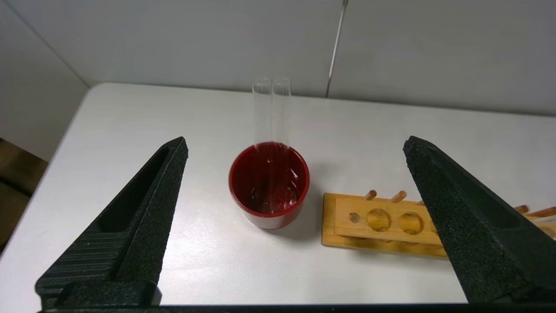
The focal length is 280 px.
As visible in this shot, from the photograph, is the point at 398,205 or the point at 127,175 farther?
the point at 127,175

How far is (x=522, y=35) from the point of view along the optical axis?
30.5cm

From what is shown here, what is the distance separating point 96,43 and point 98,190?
0.685ft

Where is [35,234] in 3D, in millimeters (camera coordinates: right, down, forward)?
(-315, 106, 364)

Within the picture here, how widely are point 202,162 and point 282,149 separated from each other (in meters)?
0.150

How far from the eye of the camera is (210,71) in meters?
0.428

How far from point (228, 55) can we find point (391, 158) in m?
0.271

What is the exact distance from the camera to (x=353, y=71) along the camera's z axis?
38.9 cm

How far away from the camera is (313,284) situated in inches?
12.77

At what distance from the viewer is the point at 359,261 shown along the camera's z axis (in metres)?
0.334

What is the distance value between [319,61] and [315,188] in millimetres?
173

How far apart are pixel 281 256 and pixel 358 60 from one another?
27.0cm

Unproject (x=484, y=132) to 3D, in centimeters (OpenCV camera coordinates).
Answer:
(30.7, -3.2, 40.6)

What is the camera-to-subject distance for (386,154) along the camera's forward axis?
1.304 feet

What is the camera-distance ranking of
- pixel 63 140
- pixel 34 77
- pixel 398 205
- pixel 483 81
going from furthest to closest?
1. pixel 34 77
2. pixel 63 140
3. pixel 483 81
4. pixel 398 205

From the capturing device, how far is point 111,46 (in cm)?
39.9

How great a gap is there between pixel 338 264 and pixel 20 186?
157.3 cm

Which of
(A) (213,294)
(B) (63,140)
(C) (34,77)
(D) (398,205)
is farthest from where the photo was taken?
(C) (34,77)

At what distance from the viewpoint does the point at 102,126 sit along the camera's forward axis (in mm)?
443

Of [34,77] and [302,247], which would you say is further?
[34,77]

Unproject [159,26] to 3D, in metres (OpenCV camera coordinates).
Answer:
(-0.149, -0.164, 0.357)

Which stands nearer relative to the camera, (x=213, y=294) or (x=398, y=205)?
(x=398, y=205)

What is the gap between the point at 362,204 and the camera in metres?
0.275
